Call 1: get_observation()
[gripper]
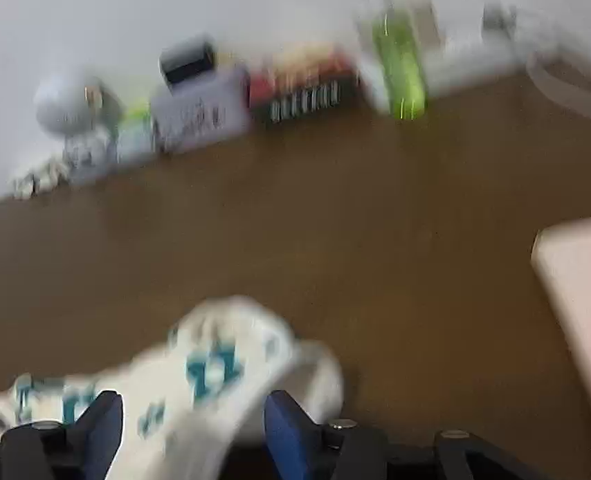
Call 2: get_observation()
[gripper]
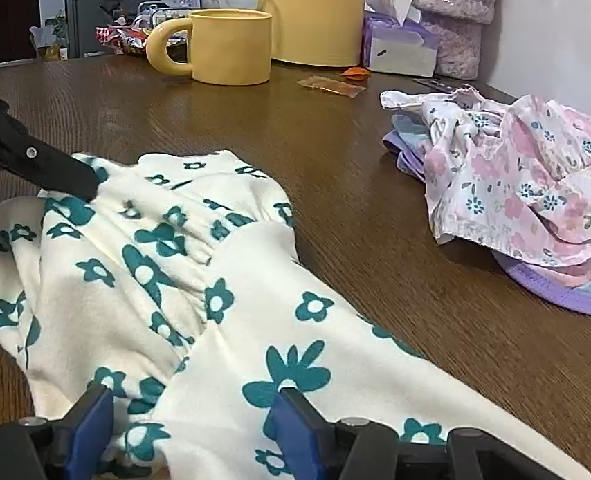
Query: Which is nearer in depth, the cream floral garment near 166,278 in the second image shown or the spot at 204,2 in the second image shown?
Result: cream floral garment near 166,278 in the second image shown
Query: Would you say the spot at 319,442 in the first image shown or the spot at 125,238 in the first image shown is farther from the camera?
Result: spot at 125,238 in the first image shown
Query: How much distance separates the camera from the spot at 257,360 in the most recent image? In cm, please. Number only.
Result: 14.5
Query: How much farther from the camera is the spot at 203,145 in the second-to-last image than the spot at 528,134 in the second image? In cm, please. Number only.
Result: 23.4
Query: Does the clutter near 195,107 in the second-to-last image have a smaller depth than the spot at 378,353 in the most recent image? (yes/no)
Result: no
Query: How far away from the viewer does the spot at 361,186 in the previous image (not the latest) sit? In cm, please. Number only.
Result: 35.0
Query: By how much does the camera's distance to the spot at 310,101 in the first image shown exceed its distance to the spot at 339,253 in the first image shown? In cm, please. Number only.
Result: 19.0
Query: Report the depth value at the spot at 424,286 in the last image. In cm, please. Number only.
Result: 25.2
